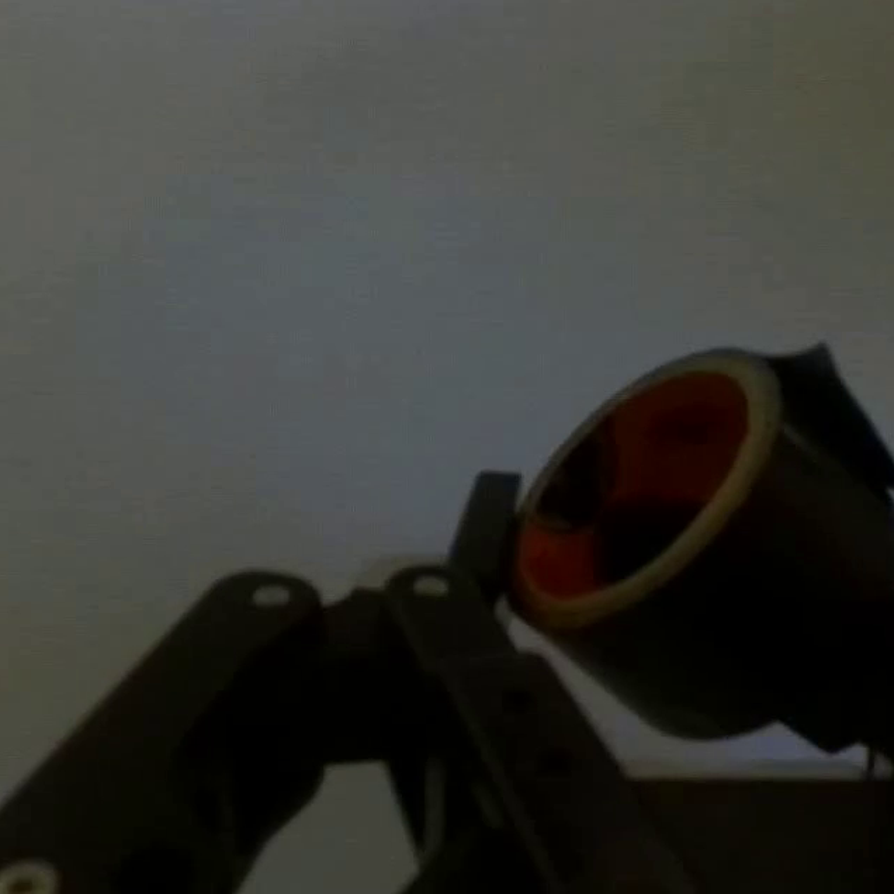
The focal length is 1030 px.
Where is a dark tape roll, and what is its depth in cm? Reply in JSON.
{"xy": [706, 568], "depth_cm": 12.6}
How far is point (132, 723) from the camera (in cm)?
9.9
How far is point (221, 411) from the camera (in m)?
0.248
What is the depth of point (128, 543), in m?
0.245
